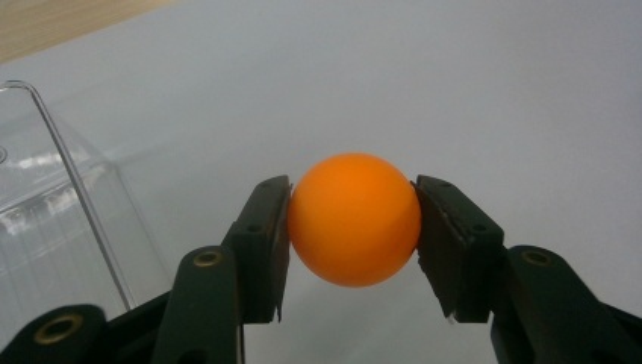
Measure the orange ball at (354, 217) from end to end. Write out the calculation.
Actual size ≈ 3.6 cm
Opposite edges: (354, 153), (354, 285)
Size in the image = 285 - 153 = 132 px
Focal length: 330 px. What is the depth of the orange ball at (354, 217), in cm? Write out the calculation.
Depth = focal length × actual size / size in the image = 330 × 3.6 / 132 = 9.0 cm
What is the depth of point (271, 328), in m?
0.186
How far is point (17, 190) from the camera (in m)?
0.205
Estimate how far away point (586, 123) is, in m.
0.258
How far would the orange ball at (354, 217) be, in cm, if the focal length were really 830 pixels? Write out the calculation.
Depth = focal length × actual size / size in the image = 830 × 3.6 / 132 = 22.6 cm
